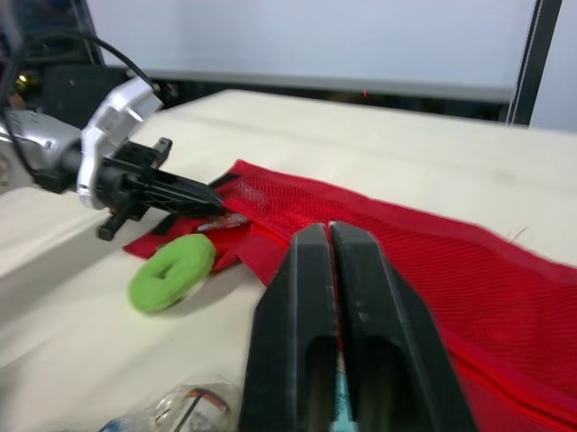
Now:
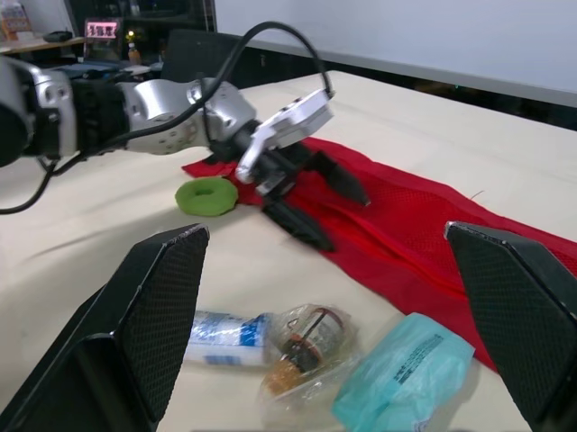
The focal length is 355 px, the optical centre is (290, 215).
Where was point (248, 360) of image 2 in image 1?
out of view
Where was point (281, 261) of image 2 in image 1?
[161, 324]
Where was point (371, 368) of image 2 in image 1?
out of view
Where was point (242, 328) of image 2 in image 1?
out of view
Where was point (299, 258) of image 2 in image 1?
[184, 316]
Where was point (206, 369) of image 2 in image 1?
out of view
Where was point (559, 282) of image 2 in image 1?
on the gripper
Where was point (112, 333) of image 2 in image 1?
on the gripper
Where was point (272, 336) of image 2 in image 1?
out of view
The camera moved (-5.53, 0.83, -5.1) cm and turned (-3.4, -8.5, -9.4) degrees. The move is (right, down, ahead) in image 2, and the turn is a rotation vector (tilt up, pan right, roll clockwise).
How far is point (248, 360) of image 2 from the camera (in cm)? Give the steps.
In image 1: out of view, so can't triangulate
Depth by eye ≈ 22.4 cm
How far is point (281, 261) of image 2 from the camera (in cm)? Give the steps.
In image 1: (161, 324)
Lens distortion: small
With the camera's turn undone = (161, 324) rotated by (3.4, 8.5, 9.4) degrees = (206, 280)
Shift in x = 206 - 281 = -75 px
Pixels from centre = 206 - 290 = -84 px
Depth = (focal length * move right - pixels from centre * move ahead) / shift = (355 * (-5.53) - (-84) * (-5.1)) / (-75) = (-1963.15 - 428.4) / (-75) = -2391.55 / (-75) = 31.9 cm
